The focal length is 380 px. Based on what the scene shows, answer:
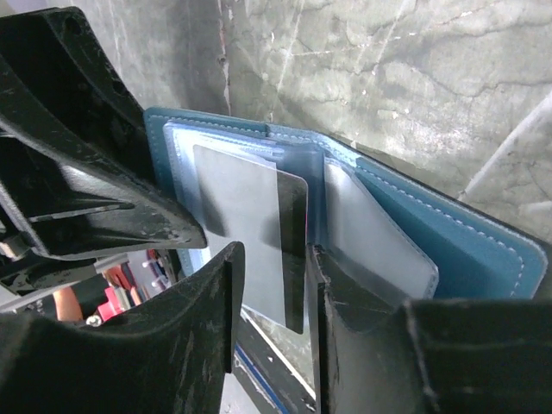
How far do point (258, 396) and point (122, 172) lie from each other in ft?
0.791

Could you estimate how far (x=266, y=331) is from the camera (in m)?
0.259

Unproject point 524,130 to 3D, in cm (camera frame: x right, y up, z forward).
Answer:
(5.3, 1.6, 7.8)

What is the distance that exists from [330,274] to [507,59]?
69mm

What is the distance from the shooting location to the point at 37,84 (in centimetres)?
17.2

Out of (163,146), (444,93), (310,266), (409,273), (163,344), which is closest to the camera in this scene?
(163,344)

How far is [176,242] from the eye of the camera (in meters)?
0.169

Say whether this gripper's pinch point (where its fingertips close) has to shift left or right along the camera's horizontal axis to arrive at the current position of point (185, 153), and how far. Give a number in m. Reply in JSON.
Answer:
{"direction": "left", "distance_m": 0.037}

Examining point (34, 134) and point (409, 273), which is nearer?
point (409, 273)

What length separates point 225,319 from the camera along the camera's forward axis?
125mm

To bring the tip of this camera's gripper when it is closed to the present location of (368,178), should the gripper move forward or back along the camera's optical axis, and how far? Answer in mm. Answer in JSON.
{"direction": "back", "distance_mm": 32}

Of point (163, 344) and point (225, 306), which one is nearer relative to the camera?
point (163, 344)

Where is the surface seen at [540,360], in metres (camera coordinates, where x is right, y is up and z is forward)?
(0.023, -0.013, 0.031)

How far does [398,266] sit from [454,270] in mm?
17

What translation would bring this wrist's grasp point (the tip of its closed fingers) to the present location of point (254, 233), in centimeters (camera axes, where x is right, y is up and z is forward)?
(-0.9, 0.7, 0.8)

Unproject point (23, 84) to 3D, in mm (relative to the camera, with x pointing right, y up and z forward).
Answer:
(-100, 49, 151)

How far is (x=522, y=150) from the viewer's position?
3.13 inches

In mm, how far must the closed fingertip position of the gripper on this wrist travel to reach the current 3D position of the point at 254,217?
16

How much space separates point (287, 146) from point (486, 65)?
0.219 ft

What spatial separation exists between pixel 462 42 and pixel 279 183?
0.074 metres

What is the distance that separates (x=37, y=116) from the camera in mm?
150

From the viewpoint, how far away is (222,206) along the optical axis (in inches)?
6.34

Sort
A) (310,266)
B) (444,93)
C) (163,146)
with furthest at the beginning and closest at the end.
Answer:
(163,146), (310,266), (444,93)

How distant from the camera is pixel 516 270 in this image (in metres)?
0.088

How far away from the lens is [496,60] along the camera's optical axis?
7.7cm

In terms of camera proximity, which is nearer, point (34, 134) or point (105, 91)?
point (34, 134)

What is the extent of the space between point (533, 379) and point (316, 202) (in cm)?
10.9
